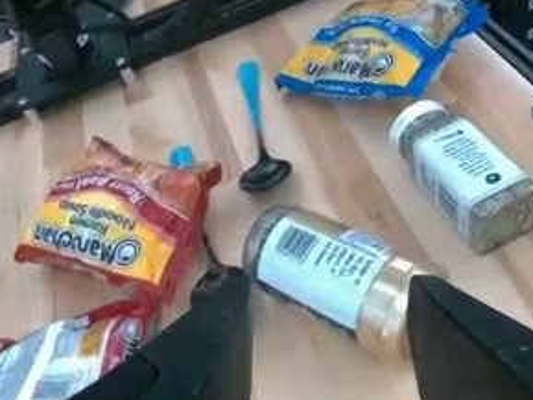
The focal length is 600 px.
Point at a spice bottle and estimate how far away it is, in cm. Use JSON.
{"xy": [463, 179], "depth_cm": 36.5}
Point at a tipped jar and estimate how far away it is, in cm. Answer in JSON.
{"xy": [329, 271], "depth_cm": 32.8}
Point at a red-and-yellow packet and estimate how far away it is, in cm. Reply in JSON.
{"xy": [102, 223], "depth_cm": 41.8}
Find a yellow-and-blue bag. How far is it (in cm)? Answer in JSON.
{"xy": [366, 43], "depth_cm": 47.8}
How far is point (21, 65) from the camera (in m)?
0.649
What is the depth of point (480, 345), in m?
0.076
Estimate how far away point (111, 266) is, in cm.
40.3
